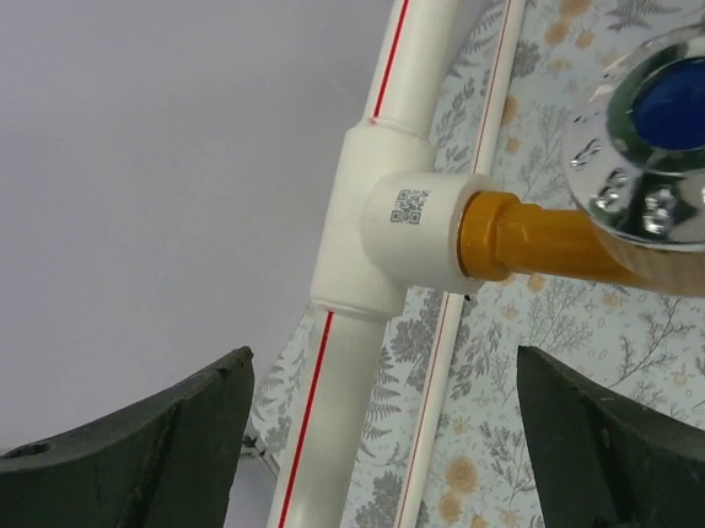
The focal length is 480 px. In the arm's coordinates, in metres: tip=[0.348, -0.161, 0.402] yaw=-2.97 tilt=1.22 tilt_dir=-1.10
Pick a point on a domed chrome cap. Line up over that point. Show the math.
Domed chrome cap: pixel (669, 147)
Spot straight below the gripper: (648, 399)
Error right in the picture ≈ 0.087 m
Error up in the picture ≈ 0.027 m
Picture right, in the arm's axes = (cos(yaw), sin(yaw)) = (cos(-2.97), sin(-2.97)) = (-0.985, -0.171)
Picture up, in the arm's axes = (-sin(yaw), cos(yaw)) = (0.171, -0.985)
Move = error right · picture right + error up · picture up = 0.087 · (-0.985, -0.171) + 0.027 · (0.171, -0.985) = (-0.081, -0.041) m
Target = tip + move = (0.348, -0.161) + (-0.081, -0.041) = (0.267, -0.202) m
Distance to move = √((-0.081)² + (-0.041)²) = 0.091 m
Lined up to begin with (within 0.02 m)? 0.091 ≥ 0.02, so no
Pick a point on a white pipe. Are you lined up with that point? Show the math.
White pipe: pixel (435, 386)
Spot straight below the gripper: (648, 399)
Error right in the picture ≈ -0.230 m
Error up in the picture ≈ 0.022 m
Picture right, in the arm's axes = (cos(yaw), sin(yaw)) = (cos(-2.97), sin(-2.97)) = (-0.985, -0.171)
Picture up, in the arm's axes = (-sin(yaw), cos(yaw)) = (0.171, -0.985)
Move = error right · picture right + error up · picture up = -0.230 · (-0.985, -0.171) + 0.022 · (0.171, -0.985) = (0.230, 0.018) m
Target = tip + move = (0.348, -0.161) + (0.230, 0.018) = (0.578, -0.143) m
Distance to move = √(0.230² + 0.018²) = 0.231 m
Lined up (within 0.02 m)? 0.231 ≥ 0.02, so no
